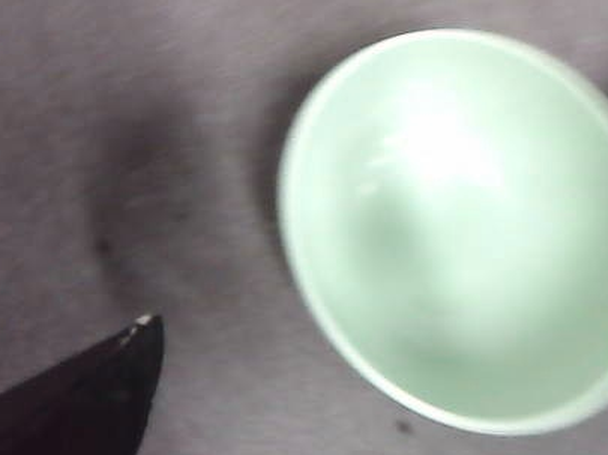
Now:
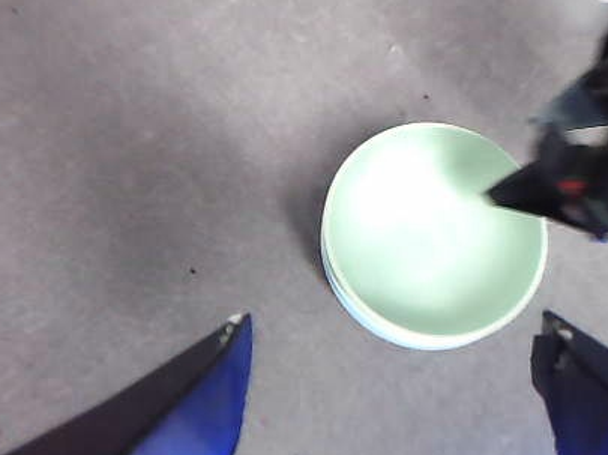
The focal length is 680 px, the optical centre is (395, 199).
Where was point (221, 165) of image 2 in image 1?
[522, 13]
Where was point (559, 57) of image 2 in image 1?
out of view
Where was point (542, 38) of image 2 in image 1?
out of view
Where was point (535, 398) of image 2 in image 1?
on the gripper
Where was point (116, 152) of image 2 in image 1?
out of view
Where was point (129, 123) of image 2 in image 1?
out of view
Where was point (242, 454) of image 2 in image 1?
on the gripper
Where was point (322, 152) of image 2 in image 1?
out of view
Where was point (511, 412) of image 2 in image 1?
on the gripper
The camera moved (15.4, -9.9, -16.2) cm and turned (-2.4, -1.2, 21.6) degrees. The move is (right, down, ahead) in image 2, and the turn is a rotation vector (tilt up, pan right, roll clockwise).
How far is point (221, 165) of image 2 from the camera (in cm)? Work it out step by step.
Same point in image 1: (522, 13)
Lens distortion: small
Without the rotation = (522, 13) rotated by (2.4, 1.2, -21.6) degrees = (454, -55)
Parallax in x = 454 − 221 = 233 px
Pixels from centre = 454 − 395 = 59 px
Depth = (focal length × move right − pixels from centre × move ahead) / parallax = (680 × 15.4 − 59 × (-16.2)) / 233 = (10472 − (-955.8)) / 233 = 11427.8 / 233 = 49.0 cm
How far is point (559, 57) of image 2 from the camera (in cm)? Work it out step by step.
Same point in image 1: out of view, so can't triangulate
Depth ≈ 56.5 cm
